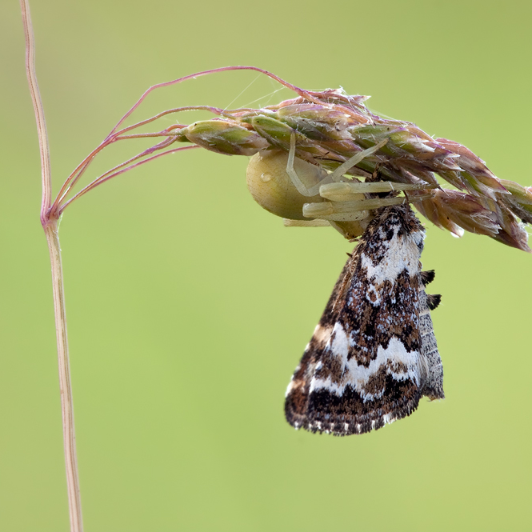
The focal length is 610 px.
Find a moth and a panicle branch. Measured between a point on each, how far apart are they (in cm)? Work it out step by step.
Moth: pixel (371, 336), depth ≈ 3.1 cm
Panicle branch: pixel (393, 162), depth ≈ 3.0 cm
Gap across the image ≈ 0.9 cm
Depth gap = 3.1 − 3.0 = 0.1 cm
Total distance = √(gap across the image² + depth gap²) = √(0.9² + 0.1²) = 0.9 cm
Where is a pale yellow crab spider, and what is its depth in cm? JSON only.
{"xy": [318, 190], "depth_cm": 3.0}
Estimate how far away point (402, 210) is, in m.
0.031
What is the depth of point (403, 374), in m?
0.031
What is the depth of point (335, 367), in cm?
3.1
